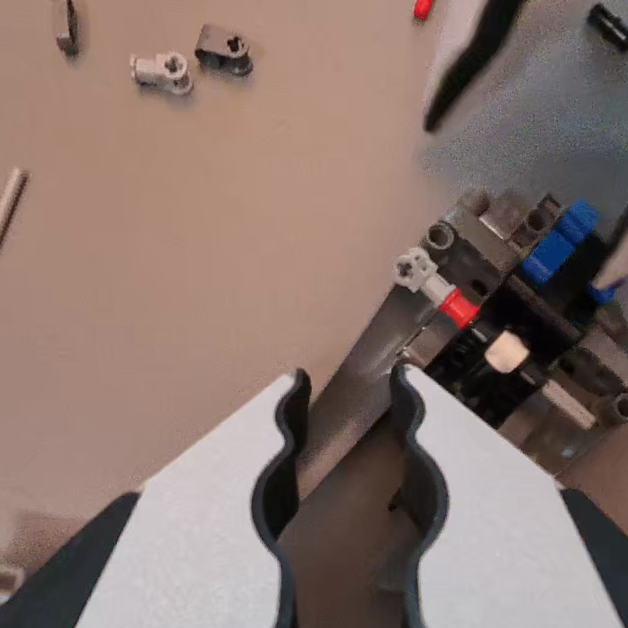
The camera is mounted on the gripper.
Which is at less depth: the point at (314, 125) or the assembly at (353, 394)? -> assembly at (353, 394)
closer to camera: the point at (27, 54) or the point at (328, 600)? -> point at (328, 600)
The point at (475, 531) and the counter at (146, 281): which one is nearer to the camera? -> point at (475, 531)
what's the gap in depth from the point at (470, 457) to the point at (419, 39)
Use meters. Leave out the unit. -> 0.098
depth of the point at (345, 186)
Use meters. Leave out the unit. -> 0.181
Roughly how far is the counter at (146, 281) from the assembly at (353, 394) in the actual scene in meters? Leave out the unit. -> 0.068
